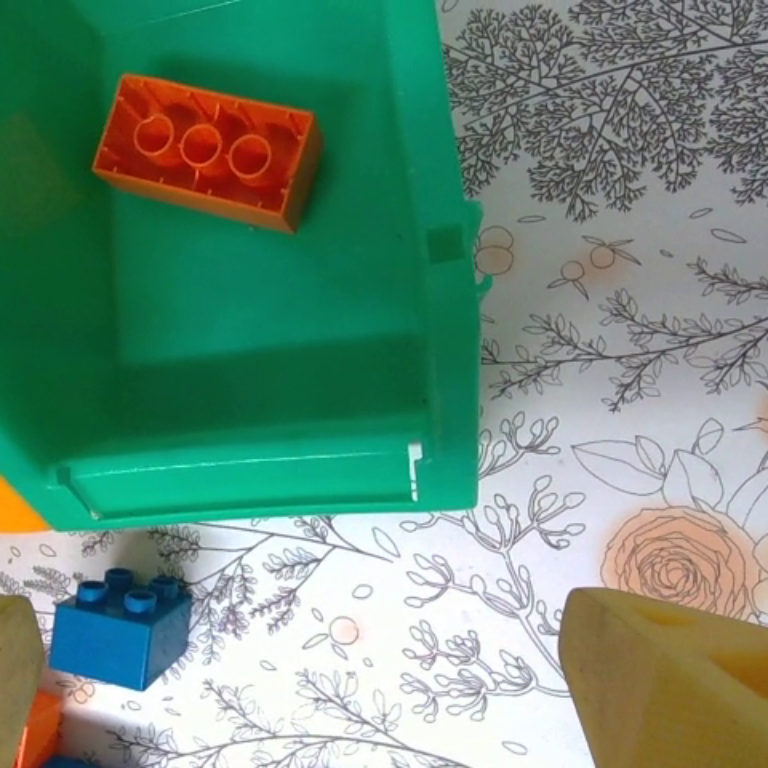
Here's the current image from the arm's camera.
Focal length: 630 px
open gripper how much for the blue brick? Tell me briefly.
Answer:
To fit around the blue brick, the fingers should spread 4.2 cm.
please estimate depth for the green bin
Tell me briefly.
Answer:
From the lens, the green bin is about 11.7 cm away.
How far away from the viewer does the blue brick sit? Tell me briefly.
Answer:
From the viewpoint of this photo, the blue brick is 17.8 cm away.
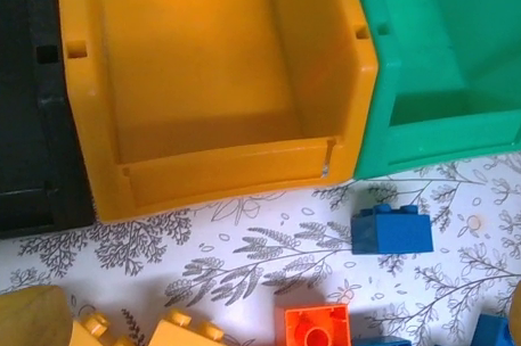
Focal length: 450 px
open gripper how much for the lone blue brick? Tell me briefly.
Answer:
To fit around the lone blue brick, the fingers should spread 2.5 cm.
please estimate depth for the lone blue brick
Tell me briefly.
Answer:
From the lens, the lone blue brick is about 22.1 cm away.
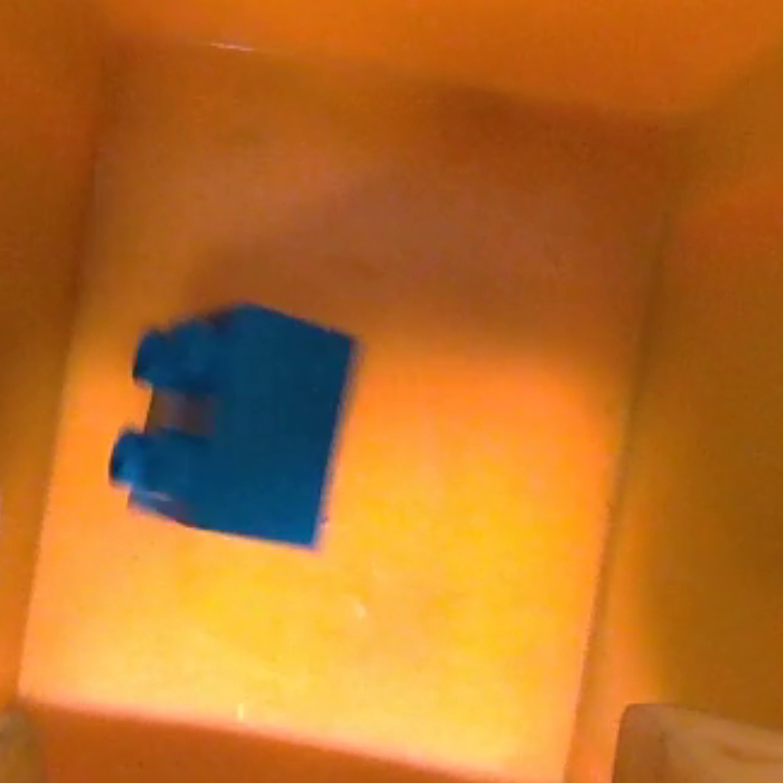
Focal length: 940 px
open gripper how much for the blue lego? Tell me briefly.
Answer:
To fit around the blue lego, the fingers should spread 2.9 cm.
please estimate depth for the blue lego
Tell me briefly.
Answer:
From the lens, the blue lego is about 13.2 cm away.
